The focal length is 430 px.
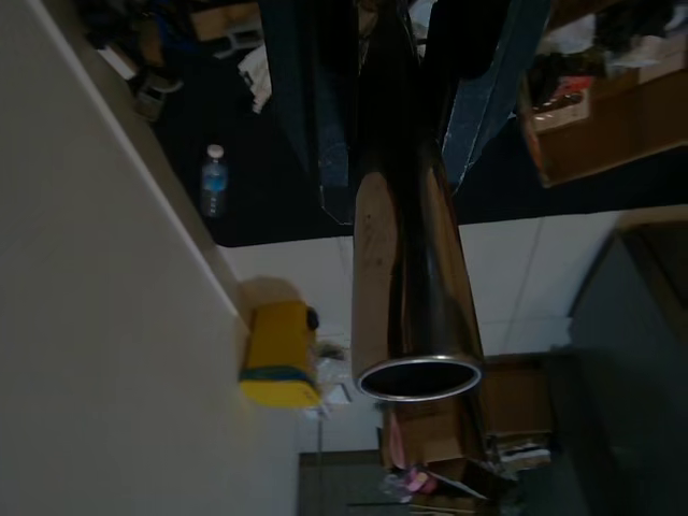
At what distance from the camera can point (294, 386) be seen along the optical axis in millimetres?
1201

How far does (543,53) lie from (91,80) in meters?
0.77

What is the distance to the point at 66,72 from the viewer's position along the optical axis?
0.66 metres

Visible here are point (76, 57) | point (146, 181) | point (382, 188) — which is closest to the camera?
point (382, 188)

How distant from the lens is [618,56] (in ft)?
2.34

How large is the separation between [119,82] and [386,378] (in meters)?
0.89

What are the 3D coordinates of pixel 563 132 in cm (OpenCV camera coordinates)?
(43.5, -26.1, 80.6)

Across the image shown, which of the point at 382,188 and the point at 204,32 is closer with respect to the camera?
the point at 382,188

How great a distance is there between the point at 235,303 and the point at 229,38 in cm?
73.8

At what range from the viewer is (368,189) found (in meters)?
0.07

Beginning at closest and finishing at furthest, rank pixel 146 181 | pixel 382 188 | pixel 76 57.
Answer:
1. pixel 382 188
2. pixel 76 57
3. pixel 146 181

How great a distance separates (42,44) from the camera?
62.1cm

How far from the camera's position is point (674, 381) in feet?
2.91

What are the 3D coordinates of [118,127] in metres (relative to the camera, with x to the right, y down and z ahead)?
(-0.403, -0.256, 0.766)

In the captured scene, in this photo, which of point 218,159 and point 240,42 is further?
point 218,159

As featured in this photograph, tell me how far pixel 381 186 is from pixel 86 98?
815mm

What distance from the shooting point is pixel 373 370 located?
0.206 ft

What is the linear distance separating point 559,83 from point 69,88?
2.709 feet

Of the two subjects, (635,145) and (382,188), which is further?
(635,145)

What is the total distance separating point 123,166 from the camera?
0.79m

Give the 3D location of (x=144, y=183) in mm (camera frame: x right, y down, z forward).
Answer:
(-391, -168, 844)

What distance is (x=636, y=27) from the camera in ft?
2.19

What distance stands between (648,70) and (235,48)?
734 millimetres
